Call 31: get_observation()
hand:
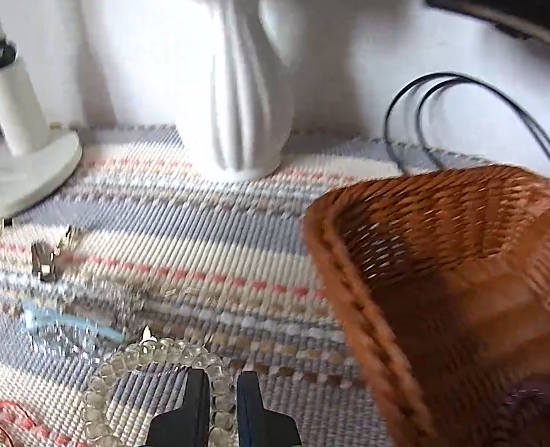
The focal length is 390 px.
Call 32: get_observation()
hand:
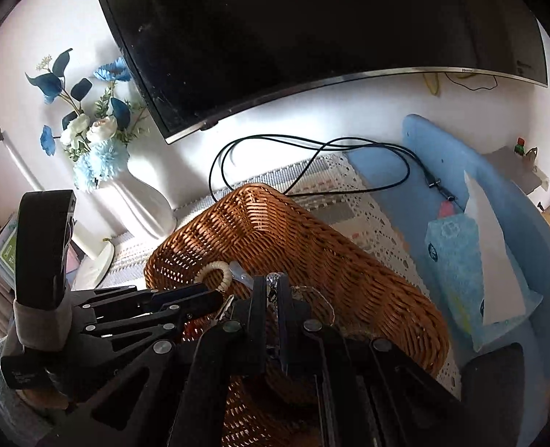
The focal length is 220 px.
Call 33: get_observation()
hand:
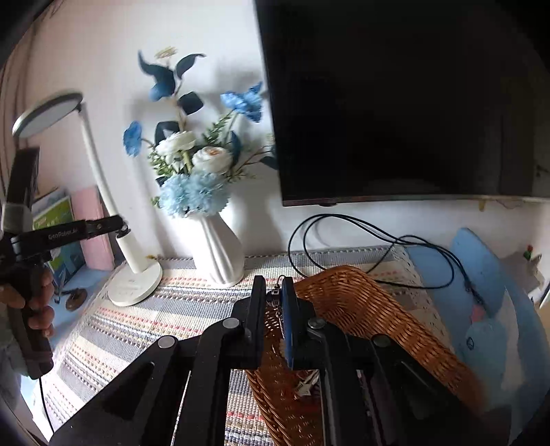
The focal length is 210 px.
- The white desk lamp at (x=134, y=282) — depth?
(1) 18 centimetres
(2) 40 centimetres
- 2
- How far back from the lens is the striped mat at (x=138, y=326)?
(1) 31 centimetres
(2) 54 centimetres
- 1
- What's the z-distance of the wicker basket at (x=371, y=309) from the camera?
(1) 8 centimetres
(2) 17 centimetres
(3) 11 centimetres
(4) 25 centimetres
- 4
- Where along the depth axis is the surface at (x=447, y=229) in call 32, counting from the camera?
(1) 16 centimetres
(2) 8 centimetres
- 1
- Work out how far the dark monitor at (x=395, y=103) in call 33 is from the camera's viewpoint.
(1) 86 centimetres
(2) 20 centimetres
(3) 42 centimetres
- 2
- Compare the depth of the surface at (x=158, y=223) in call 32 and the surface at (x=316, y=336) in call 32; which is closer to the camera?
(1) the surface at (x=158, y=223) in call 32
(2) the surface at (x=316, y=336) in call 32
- 2
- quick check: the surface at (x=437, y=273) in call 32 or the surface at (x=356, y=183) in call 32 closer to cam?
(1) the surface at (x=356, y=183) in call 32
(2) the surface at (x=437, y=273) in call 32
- 2
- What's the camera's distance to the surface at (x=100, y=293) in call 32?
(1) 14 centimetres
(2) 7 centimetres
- 1
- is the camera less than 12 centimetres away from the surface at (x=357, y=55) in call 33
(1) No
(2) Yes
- 1
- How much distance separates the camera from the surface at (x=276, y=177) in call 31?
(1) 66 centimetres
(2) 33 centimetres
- 2
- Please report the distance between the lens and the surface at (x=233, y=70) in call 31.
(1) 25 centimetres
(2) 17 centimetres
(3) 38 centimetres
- 1
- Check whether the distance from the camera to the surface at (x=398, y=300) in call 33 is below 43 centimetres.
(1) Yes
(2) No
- 1
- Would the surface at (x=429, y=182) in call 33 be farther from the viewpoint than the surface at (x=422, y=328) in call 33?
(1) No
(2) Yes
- 2
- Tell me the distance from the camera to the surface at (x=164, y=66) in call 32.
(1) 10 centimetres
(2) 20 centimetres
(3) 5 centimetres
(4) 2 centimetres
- 2
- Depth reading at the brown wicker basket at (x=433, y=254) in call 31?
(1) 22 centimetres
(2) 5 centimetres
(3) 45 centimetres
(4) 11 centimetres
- 1
